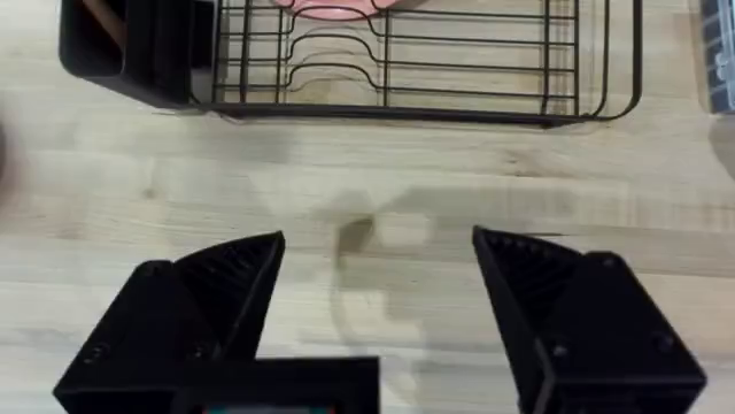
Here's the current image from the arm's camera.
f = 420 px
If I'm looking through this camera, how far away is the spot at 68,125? 44.1 centimetres
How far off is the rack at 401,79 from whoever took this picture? 44.3 centimetres
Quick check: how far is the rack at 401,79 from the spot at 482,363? 30.4 centimetres
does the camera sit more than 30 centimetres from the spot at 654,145 yes
